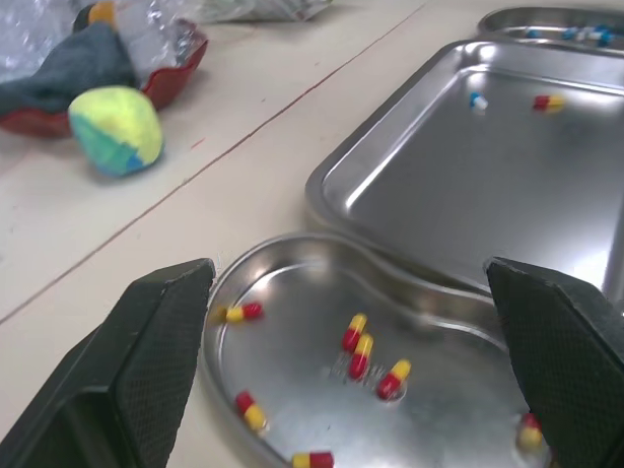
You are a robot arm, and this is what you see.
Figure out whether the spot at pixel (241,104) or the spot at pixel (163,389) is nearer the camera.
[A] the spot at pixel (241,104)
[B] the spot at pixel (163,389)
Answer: [B] the spot at pixel (163,389)
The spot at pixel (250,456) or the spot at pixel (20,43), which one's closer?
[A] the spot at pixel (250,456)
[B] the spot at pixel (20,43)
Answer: [A] the spot at pixel (250,456)
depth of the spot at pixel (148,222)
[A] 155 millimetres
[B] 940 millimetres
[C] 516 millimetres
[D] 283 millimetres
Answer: [D] 283 millimetres
